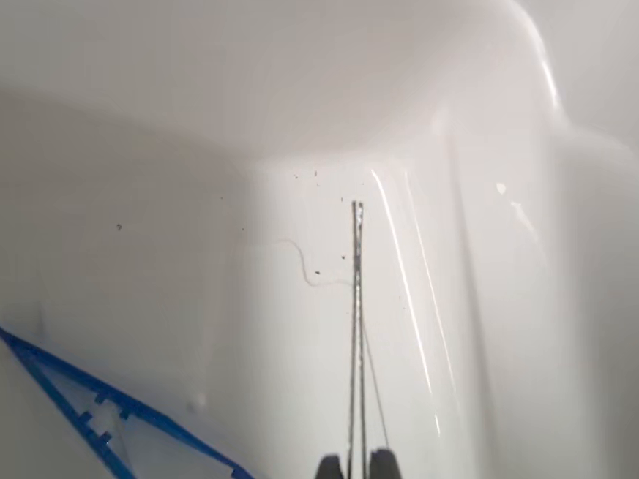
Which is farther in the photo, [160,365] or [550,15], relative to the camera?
[160,365]

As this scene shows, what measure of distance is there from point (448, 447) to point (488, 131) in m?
0.12

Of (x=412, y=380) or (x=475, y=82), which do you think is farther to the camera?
(x=412, y=380)

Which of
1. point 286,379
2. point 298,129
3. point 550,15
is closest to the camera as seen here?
point 550,15

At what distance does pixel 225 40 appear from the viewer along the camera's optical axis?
0.394 ft

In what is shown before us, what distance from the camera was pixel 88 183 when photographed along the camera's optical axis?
0.628 ft

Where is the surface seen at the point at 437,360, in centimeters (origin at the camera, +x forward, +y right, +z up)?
(20.5, 4.9, -4.6)

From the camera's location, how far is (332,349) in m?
0.20

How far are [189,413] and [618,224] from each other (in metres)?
0.16

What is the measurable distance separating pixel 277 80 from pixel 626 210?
95mm

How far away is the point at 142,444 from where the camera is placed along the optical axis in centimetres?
18.7

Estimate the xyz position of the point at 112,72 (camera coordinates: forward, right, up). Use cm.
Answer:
(12.4, -5.1, 3.9)

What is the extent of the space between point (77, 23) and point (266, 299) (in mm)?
119

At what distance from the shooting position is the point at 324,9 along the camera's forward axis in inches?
4.57

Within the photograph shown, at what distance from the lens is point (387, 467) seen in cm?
8.9

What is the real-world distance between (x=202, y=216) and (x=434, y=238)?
0.317ft

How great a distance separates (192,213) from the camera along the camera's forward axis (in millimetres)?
200

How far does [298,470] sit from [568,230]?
132mm

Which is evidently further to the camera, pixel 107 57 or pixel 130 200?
pixel 130 200

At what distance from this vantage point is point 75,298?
7.47 inches

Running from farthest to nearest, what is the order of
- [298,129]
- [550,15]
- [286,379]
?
[286,379] → [298,129] → [550,15]

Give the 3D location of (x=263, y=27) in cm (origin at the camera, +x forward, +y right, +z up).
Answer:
(11.8, -1.4, 4.9)

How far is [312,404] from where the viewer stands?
19.7cm
